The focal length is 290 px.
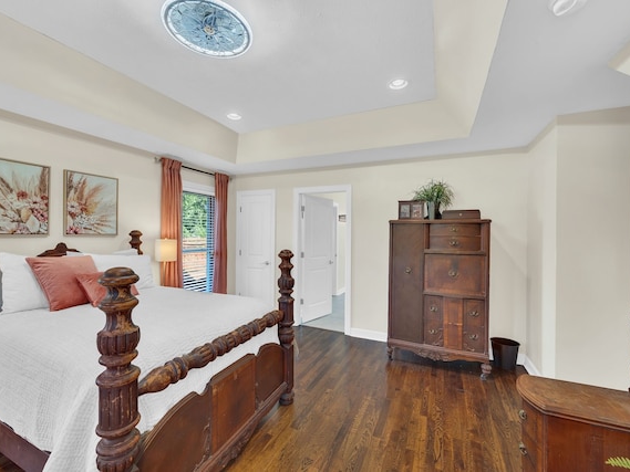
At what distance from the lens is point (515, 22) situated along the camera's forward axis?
1312mm

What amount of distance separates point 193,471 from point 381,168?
347cm

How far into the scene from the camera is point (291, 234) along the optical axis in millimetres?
4257

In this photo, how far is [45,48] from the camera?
197 centimetres

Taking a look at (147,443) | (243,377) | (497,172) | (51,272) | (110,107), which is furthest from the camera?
(497,172)

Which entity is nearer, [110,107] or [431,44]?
[431,44]

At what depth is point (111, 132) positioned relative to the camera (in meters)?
2.74

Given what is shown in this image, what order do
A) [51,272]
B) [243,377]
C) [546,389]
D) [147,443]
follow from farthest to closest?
[51,272], [243,377], [546,389], [147,443]

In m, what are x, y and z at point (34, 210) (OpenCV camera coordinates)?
(-2.53, -0.23, 2.51)

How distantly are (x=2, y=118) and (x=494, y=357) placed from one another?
16.7ft

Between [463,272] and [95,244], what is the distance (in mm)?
3804

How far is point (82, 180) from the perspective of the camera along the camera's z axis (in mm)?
2833

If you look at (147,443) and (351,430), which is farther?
(351,430)

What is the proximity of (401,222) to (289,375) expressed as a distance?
1.87m

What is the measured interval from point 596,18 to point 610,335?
2.16 meters

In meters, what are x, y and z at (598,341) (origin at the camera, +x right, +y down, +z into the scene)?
(2.13, 0.79, 2.23)

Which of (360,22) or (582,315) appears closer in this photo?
(360,22)

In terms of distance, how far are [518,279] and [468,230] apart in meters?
0.93

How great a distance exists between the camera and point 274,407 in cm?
224

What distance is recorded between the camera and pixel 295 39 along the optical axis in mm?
1963

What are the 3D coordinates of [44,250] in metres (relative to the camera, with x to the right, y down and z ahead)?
(-2.52, 0.13, 2.60)

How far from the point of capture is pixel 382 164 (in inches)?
148

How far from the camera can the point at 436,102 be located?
2.86 meters
